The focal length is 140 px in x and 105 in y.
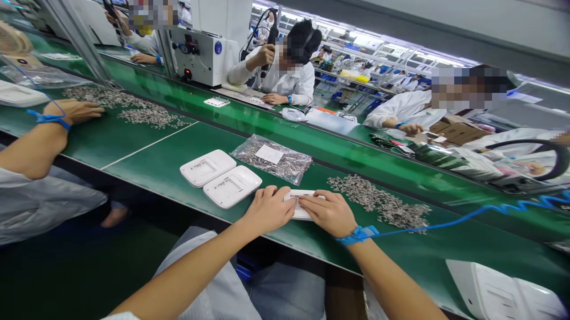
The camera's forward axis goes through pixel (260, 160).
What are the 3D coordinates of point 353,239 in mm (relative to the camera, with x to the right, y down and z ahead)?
(180, 203, 271)

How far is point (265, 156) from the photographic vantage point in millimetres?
454

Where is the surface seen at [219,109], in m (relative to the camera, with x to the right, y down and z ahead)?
(-0.299, -0.488, 1.010)

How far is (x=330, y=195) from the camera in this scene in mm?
313

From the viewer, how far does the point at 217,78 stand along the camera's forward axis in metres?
0.794

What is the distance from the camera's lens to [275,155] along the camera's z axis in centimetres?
46.7

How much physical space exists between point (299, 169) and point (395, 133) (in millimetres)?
1078

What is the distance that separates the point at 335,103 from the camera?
3.836 meters

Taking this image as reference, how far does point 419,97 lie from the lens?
901 mm

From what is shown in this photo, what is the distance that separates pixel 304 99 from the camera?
38.04 inches

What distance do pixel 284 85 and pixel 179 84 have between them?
663 millimetres

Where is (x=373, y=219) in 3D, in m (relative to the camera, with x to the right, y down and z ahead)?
(0.329, 0.227, 0.409)

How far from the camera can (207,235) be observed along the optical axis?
16.31 inches

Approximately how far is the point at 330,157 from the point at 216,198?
1284 millimetres

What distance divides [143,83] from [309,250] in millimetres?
1761

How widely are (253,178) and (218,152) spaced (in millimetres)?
138

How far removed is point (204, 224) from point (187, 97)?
3.202 ft

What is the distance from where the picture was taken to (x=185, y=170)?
36.2cm
